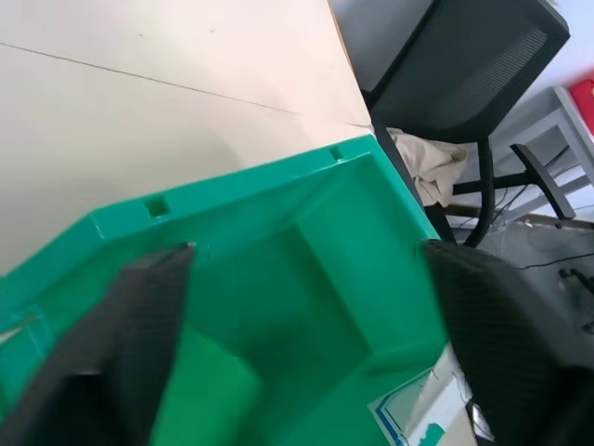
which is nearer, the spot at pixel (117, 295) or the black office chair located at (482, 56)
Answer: I'd say the spot at pixel (117, 295).
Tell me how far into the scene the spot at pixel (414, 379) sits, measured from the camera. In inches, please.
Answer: Somewhere near 6.7in.
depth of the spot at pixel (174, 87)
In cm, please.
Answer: Roughly 27.0cm from the viewpoint.
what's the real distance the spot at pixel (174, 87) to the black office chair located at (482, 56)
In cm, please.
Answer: Somewhere around 79.3cm.
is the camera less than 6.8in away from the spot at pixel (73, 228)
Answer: Yep.
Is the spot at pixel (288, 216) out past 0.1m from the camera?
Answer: Yep.
